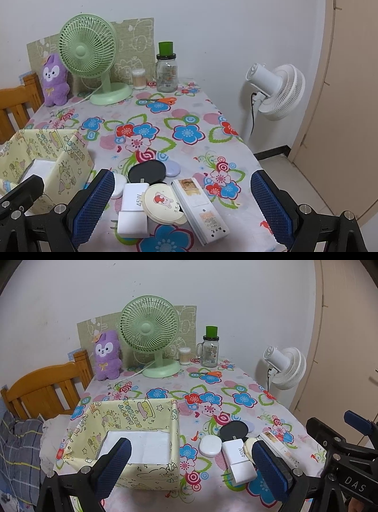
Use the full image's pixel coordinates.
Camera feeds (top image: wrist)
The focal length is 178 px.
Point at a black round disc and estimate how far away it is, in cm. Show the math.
Pixel: (147, 171)
Endpoints: (127, 177), (166, 168)
Apparent size = √((166 − 127)² + (177 − 168)²) = 40 px
Actual size ≈ 7.6 cm
Distance = focal length × actual size / apparent size = 178 × 7.6 / 40 = 33.8 cm
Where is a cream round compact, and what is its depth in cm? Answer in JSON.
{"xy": [162, 203], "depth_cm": 25.6}
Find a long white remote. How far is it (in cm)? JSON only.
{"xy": [201, 209], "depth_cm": 24.5}
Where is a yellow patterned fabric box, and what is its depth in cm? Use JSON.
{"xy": [68, 155], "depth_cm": 25.3}
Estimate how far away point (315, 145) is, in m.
1.01
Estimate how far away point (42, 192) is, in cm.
10.1
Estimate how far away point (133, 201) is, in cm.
25.6
